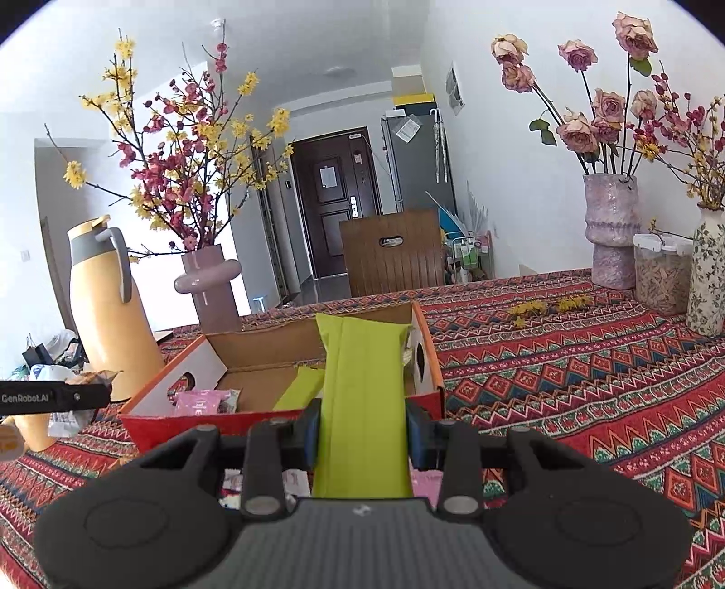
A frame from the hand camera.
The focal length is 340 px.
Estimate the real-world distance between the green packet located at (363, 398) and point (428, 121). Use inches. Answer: The real-world distance between the green packet located at (363, 398) and point (428, 121) is approximately 128.6 inches.
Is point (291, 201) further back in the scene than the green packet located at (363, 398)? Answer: Yes.
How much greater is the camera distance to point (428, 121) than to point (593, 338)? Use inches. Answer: Seen from the camera, point (428, 121) lies further off than point (593, 338) by about 89.8 inches.
